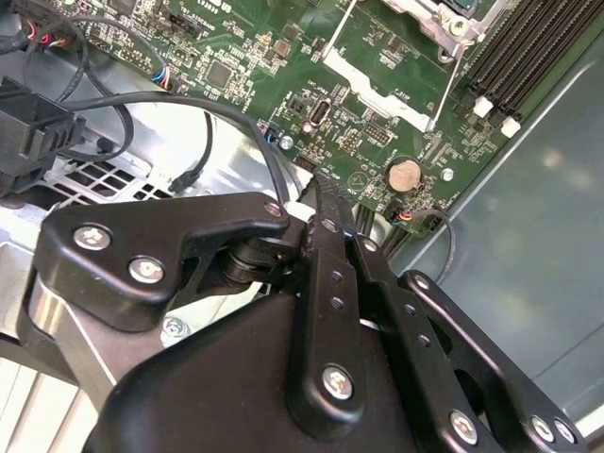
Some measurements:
the spot at pixel (347,434) depth (from camera) (cm) = 6.1
range to the spot at pixel (541,110) (cm) = 20.9
3D distance between the spot at pixel (440,79) and the spot at pixel (364,396) (cm) = 19.3
distance from camera to the spot at pixel (417,349) (cm) = 8.0
the spot at pixel (272,315) ↔ the spot at pixel (417,349) distance (cm) = 3.2
measured distance the spot at pixel (347,434) to the spot at pixel (359,354) (cm) = 1.4
greater camera distance (the spot at pixel (440,79), the spot at pixel (272,315)) = spot at pixel (440,79)
